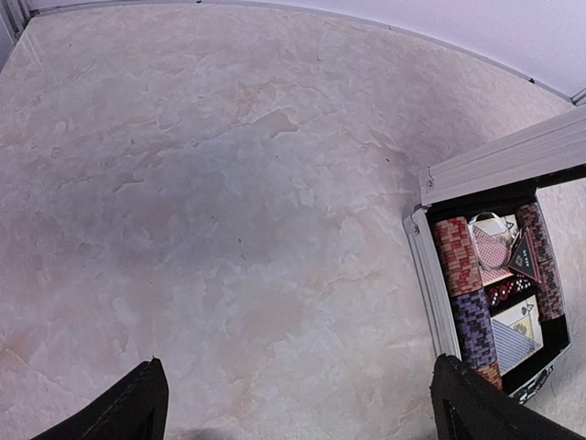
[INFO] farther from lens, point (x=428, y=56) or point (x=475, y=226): point (x=428, y=56)
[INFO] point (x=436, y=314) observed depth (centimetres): 26.6
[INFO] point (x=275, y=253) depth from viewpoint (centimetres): 26.1
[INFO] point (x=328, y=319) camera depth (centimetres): 25.5
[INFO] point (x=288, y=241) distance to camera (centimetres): 26.7
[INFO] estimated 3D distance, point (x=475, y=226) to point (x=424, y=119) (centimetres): 14.7
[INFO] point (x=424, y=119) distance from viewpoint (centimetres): 35.6
